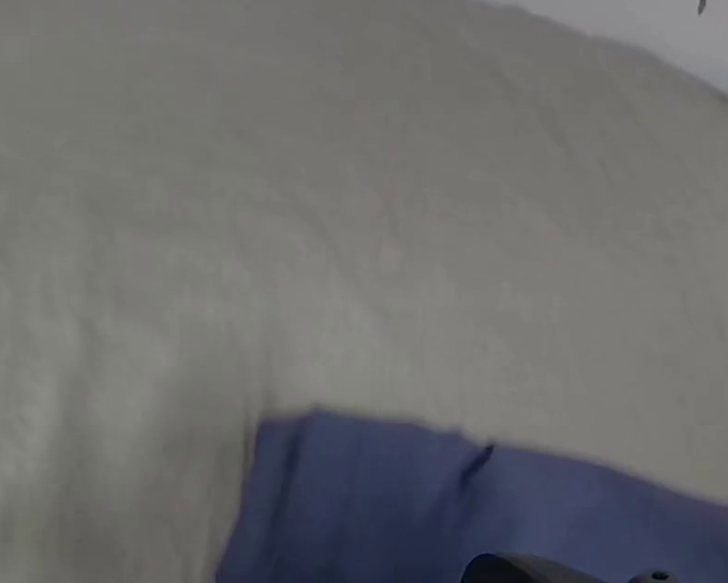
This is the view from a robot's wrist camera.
Determine whether the surface at (277,424) is positioned farther from the camera than the surface at (596,121). Answer yes or no.
No.
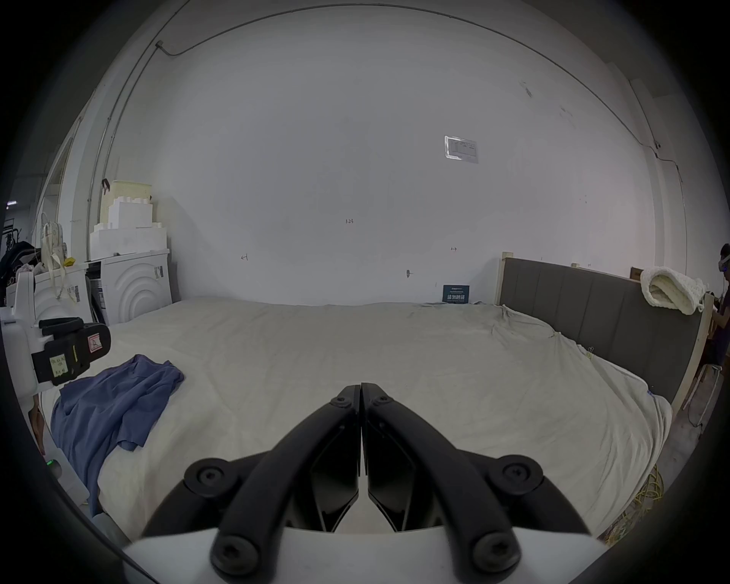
Determine whether the surface at (404,257) is positioned farther from the camera than the surface at (407,418). Answer yes or no.
Yes.
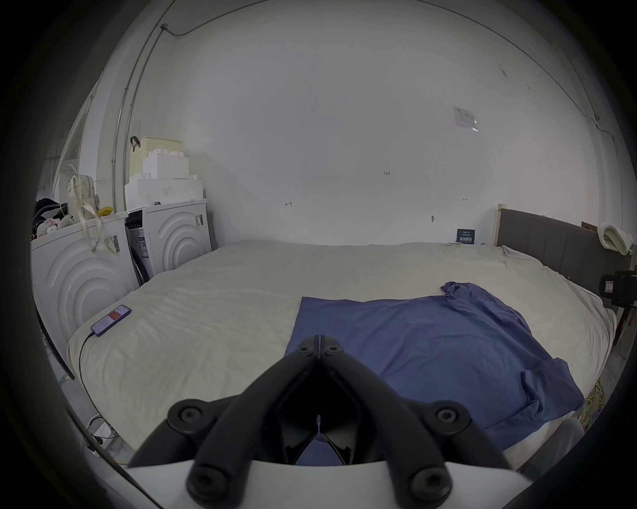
Determine whether the surface at (235,193) is positioned farther from the camera than the surface at (192,384). Answer yes or no.
Yes.
